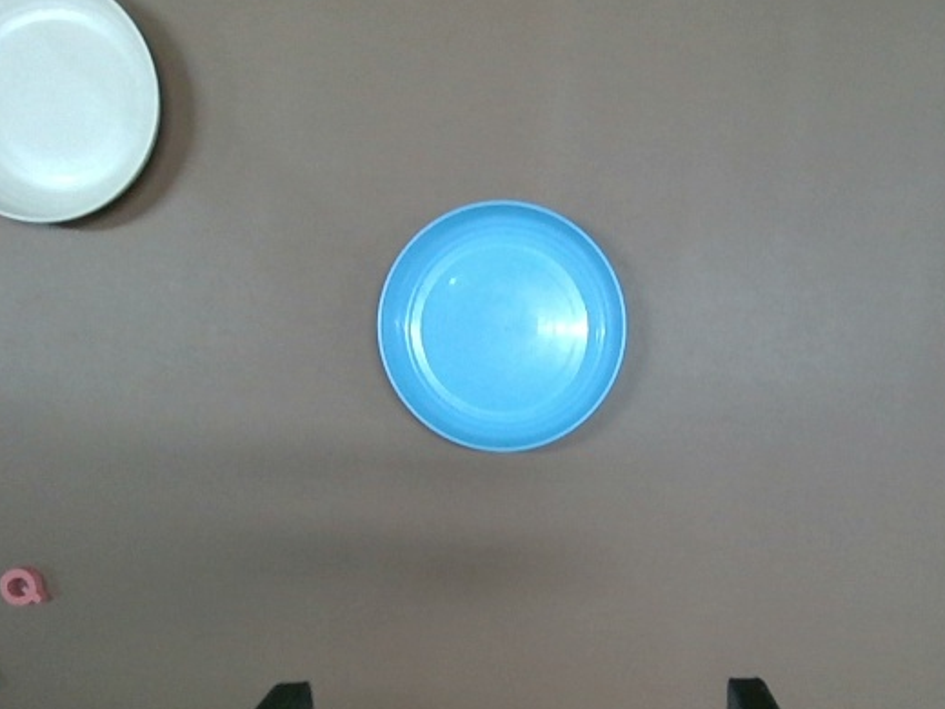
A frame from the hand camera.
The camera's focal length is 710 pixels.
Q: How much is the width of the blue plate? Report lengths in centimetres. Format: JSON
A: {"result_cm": 19.7}
